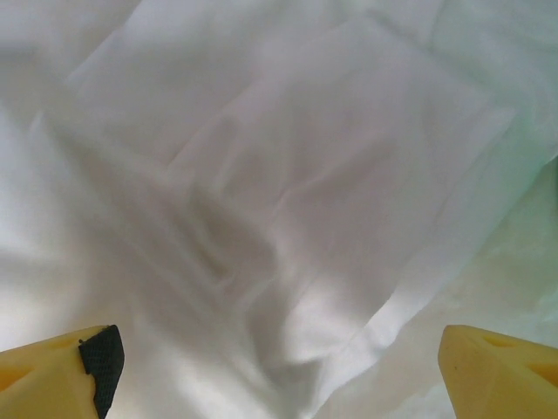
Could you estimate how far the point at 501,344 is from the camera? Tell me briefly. Looks like 7.8 centimetres.
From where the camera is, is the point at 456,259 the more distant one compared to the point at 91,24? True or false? True.
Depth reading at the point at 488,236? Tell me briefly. Roughly 16.9 centimetres from the viewpoint.
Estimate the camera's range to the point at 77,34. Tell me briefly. 12.6 centimetres from the camera.
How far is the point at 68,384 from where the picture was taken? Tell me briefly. The point at 68,384 sits about 7.2 centimetres away.
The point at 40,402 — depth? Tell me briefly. Maybe 6.4 centimetres.
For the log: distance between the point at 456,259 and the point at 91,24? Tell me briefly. About 18.7 centimetres.
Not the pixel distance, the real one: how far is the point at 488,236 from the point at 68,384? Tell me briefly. The distance is about 18.0 centimetres.
